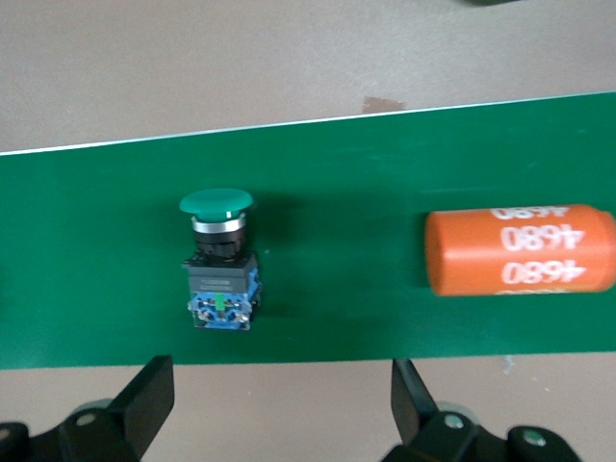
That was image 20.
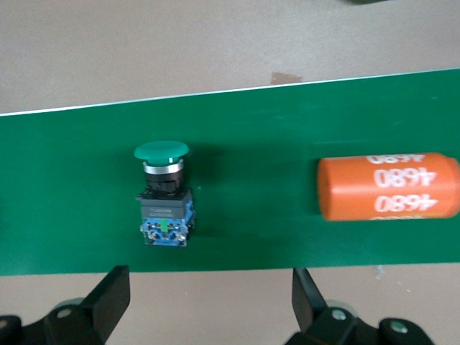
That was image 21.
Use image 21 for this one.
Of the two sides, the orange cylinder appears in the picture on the right.
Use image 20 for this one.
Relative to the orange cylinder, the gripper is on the left.
